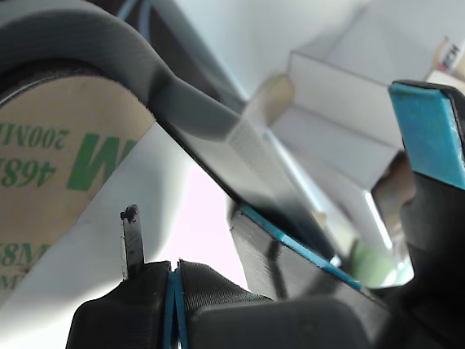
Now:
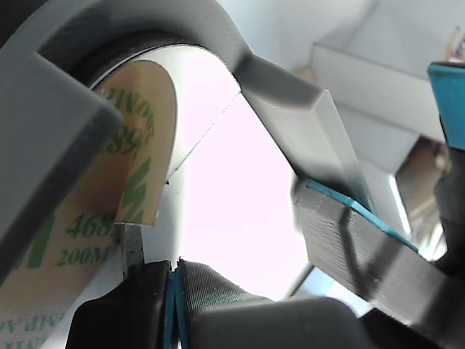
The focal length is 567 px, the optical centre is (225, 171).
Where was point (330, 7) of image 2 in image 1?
[310, 14]
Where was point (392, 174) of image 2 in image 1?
[368, 190]
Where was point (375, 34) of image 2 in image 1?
[358, 43]
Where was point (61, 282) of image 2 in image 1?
out of view
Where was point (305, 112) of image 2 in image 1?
[221, 143]
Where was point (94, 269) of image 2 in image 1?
[3, 296]
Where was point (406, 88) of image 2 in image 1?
[385, 101]
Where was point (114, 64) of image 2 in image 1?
[2, 97]
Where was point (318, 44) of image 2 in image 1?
[296, 52]
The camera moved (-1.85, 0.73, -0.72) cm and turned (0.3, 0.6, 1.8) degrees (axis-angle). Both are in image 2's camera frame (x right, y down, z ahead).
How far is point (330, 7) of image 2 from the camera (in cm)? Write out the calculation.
In image 1: (310, 14)
Lens distortion: too large to triangulate
Depth by eye ≈ 30.1 cm
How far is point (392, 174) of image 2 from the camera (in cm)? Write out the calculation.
In image 1: (368, 190)
Lens distortion: too large to triangulate
Depth by eye ≈ 29.4 cm
